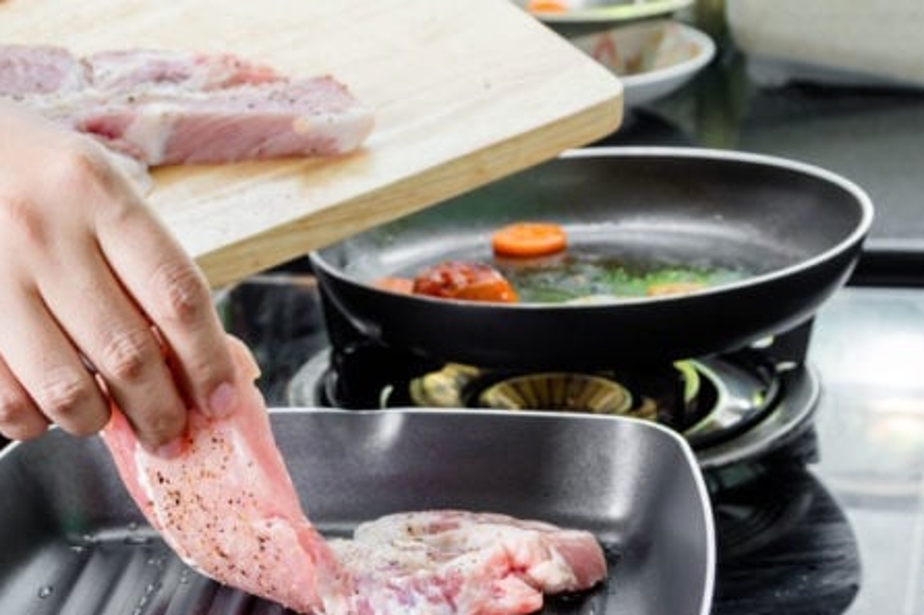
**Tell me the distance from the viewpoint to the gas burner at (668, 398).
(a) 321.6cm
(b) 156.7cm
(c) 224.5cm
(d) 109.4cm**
d

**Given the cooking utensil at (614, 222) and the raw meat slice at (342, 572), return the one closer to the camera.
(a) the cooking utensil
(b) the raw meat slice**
b

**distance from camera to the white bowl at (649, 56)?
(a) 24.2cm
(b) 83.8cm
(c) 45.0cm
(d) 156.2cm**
d

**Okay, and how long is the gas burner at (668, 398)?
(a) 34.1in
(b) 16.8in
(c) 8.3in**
c

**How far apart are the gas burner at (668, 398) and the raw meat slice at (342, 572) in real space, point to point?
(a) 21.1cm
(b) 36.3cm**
a

